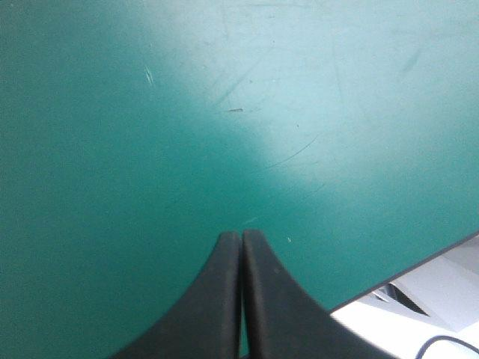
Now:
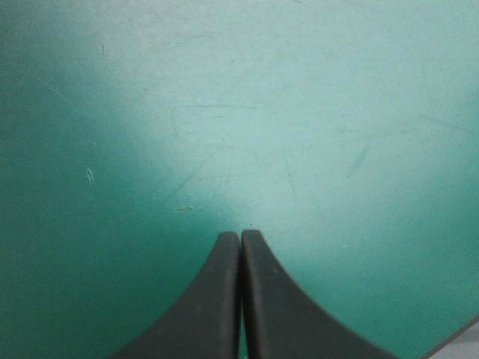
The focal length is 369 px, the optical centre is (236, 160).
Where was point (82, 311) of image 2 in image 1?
[149, 195]
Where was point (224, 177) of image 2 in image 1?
[273, 80]
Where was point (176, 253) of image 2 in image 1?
[228, 150]
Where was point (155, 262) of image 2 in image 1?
[210, 157]
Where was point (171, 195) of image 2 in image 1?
[224, 96]
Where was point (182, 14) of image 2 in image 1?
out of view
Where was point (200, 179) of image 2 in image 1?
[250, 82]
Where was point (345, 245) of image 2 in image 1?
[387, 147]
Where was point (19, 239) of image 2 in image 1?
[92, 133]
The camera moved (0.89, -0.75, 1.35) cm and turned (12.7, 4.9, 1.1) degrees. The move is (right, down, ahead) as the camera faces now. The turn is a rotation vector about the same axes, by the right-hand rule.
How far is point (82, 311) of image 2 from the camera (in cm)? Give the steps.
Same point in image 1: (149, 195)
Lens distortion: small
Without the rotation = (149, 195) rotated by (-12.7, -4.9, -1.1) degrees = (111, 285)
Disparity in x = 111 - 82 = 29 px
Pixels from centre = 111 - 236 = -125 px
Depth = (focal length * move right - pixels from centre * move ahead) / disparity = (369 * 0.89 - (-125) * 1.35) / 29 = (328.41 - (-168.75)) / 29 = 497.16 / 29 = 17.1 cm
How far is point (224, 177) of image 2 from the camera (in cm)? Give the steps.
Same point in image 1: (273, 80)
Lens distortion: small
Without the rotation = (273, 80) rotated by (-12.7, -4.9, -1.1) degrees = (240, 163)
Disparity in x = 240 - 224 = 16 px
Pixels from centre = 240 - 236 = 4 px
Depth = (focal length * move right - pixels from centre * move ahead) / disparity = (369 * 0.89 - 4 * 1.35) / 16 = (328.41 - 5.4) / 16 = 323.01 / 16 = 20.2 cm
